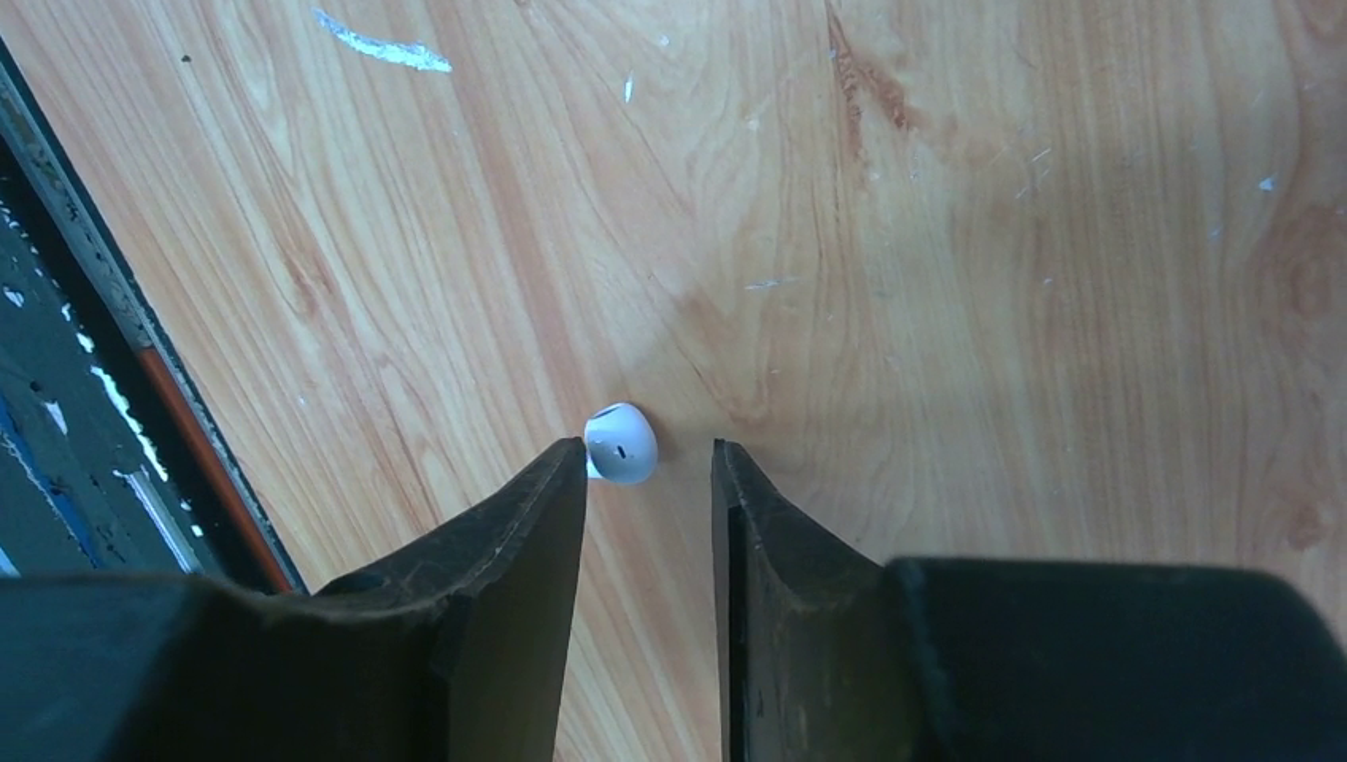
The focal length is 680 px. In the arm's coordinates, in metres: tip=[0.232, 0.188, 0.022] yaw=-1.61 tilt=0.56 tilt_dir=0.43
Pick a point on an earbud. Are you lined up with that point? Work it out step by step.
Earbud: at (620, 435)
Spot straight below the gripper: (648, 445)
Offset right in the image ≈ -0.006 m
Offset up in the image ≈ 0.003 m
Image right, in the arm's axes = (cos(yaw), sin(yaw)) = (cos(-1.61), sin(-1.61)) = (-0.039, -0.999)
Image up, in the arm's axes = (-sin(yaw), cos(yaw)) = (0.999, -0.039)
Move = offset right * image right + offset up * image up = -0.006 * (-0.039, -0.999) + 0.003 * (0.999, -0.039) = (0.003, 0.006) m
New position = tip + move = (0.232, 0.188) + (0.003, 0.006) = (0.235, 0.194) m
Distance to move = sqrt(0.003^2 + 0.006^2) = 0.007 m
Lined up (within 0.02 m)? 0.007 < 0.02, so yes
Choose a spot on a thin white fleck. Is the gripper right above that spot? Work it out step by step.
Thin white fleck: at (409, 54)
Spot straight below the gripper: (648, 445)
Offset right in the image ≈ -0.052 m
Offset up in the image ≈ 0.082 m
Image right, in the arm's axes = (cos(yaw), sin(yaw)) = (cos(-1.61), sin(-1.61)) = (-0.039, -0.999)
Image up, in the arm's axes = (-sin(yaw), cos(yaw)) = (0.999, -0.039)
Move = offset right * image right + offset up * image up = -0.052 * (-0.039, -0.999) + 0.082 * (0.999, -0.039) = (0.084, 0.049) m
New position = tip + move = (0.232, 0.188) + (0.084, 0.049) = (0.316, 0.237) m
Distance to move = sqrt(0.084^2 + 0.049^2) = 0.097 m
Lined up (within 0.02 m)? 0.097 >= 0.02, so no
